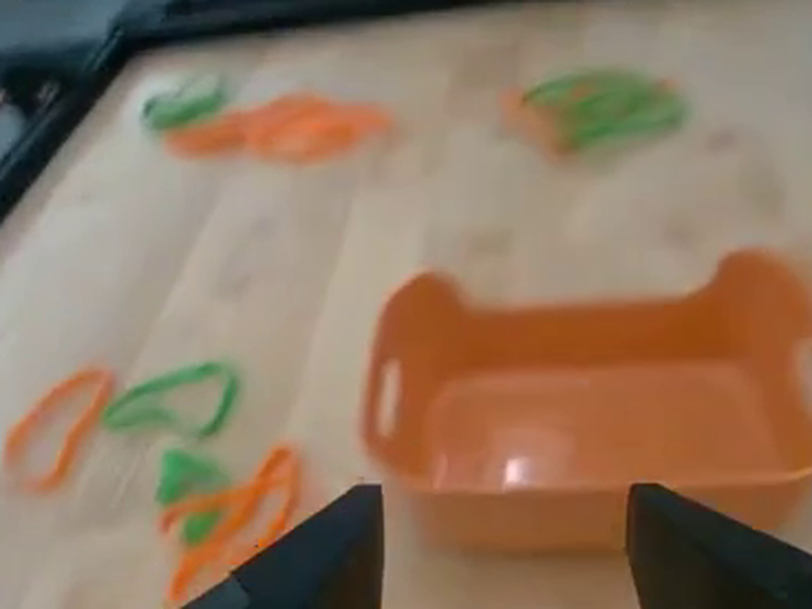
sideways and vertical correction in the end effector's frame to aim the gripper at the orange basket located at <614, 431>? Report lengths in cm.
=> right 5.9, then down 5.3
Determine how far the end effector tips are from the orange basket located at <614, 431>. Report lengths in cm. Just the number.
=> 18.8
